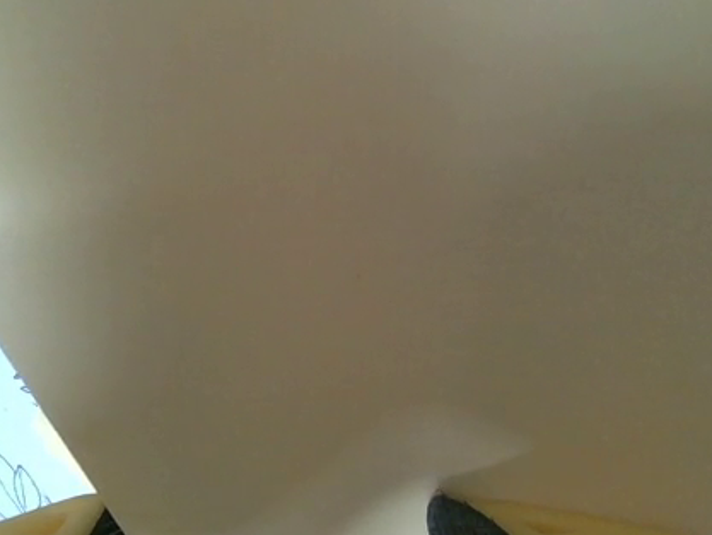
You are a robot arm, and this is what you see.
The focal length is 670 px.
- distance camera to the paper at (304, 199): 0.080 metres
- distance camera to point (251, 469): 0.095 metres
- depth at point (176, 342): 0.092 metres
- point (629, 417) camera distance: 0.078 metres
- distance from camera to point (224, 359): 0.091 metres
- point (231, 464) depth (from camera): 0.095 metres
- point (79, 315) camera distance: 0.098 metres
